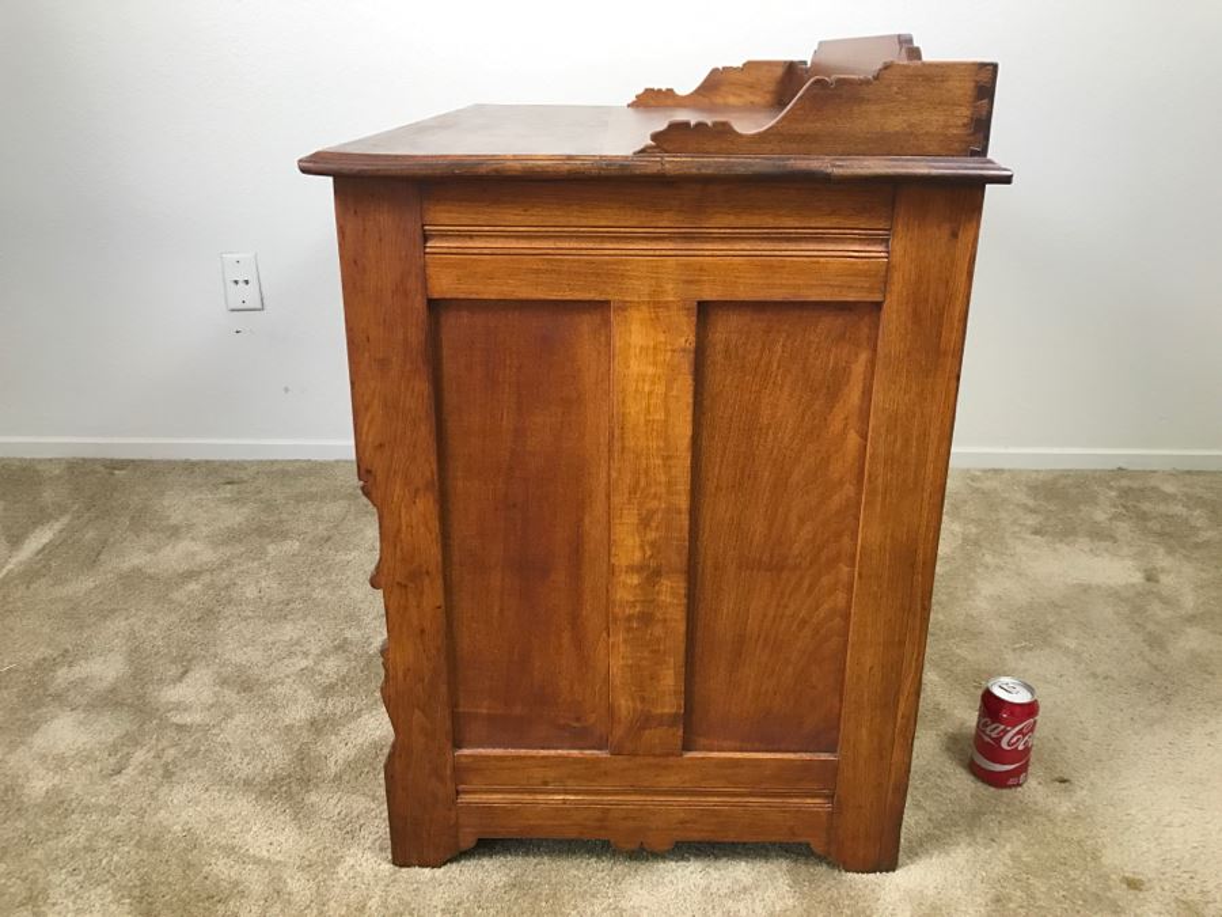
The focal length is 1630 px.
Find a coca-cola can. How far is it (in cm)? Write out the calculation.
Pixel: (1005, 732)
Opposite edges: (997, 785), (1012, 678)
Size in the image = √((1012 - 997)² + (785 - 678)²) = 108 px
Actual size ≈ 10.8 cm
Depth = focal length × actual size / size in the image = 1630 × 10.8 / 108 = 163.0 cm
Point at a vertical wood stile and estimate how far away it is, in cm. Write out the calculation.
Pixel: (401, 499)
Opposite edges: (374, 184), (428, 863)
Size in the image = √((428 - 374)² + (863 - 184)²) = 681 px
Actual size ≈ 57.8 cm
Depth = focal length × actual size / size in the image = 1630 × 57.8 / 681 = 138.3 cm
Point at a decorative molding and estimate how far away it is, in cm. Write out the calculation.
Pixel: (649, 242)
Opposite edges: (425, 242), (885, 242)
Size in the image = 885 - 425 = 460 px
Actual size ≈ 37.1 cm
Depth = focal length × actual size / size in the image = 1630 × 37.1 / 460 = 131.5 cm
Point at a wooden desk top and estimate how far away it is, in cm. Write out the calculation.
Pixel: (602, 148)
Opposite edges: (303, 159), (1009, 175)
Size in the image = √((1009 - 303)² + (175 - 159)²) = 706 px
Actual size ≈ 56.3 cm
Depth = focal length × actual size / size in the image = 1630 × 56.3 / 706 = 130.0 cm
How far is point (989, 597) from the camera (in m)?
2.08
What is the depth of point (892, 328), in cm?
133.1
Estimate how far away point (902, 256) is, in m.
1.31
